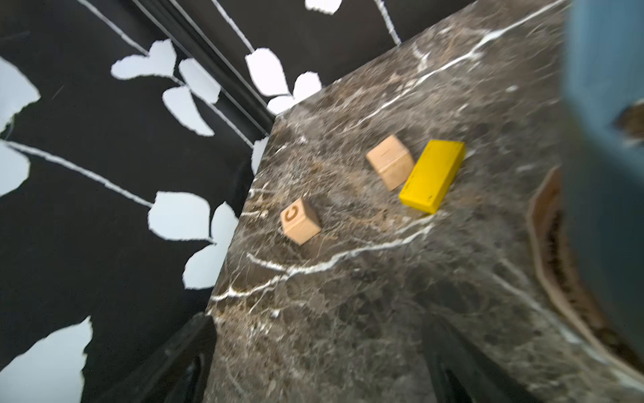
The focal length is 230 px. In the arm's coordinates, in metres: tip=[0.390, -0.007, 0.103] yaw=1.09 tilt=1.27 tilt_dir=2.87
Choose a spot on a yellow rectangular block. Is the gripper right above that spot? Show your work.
Yellow rectangular block: at (432, 175)
Where the gripper would land: (391, 356)
Gap right in the picture ≈ 0.067 m
Gap up in the picture ≈ 0.107 m
Picture right, in the arm's axes = (cos(yaw), sin(yaw)) = (cos(1.09), sin(1.09)) = (0.462, 0.887)
Picture up, in the arm's axes = (-sin(yaw), cos(yaw)) = (-0.887, 0.462)
Move = gap right * picture right + gap up * picture up = 0.067 * (0.462, 0.887) + 0.107 * (-0.887, 0.462) = (-0.064, 0.109) m
Target = tip + move = (0.390, -0.007) + (-0.064, 0.109) = (0.326, 0.102) m
Distance to move = sqrt((-0.064)^2 + 0.109^2) = 0.126 m
Lined up (within 0.02 m)? 0.126 >= 0.02, so no
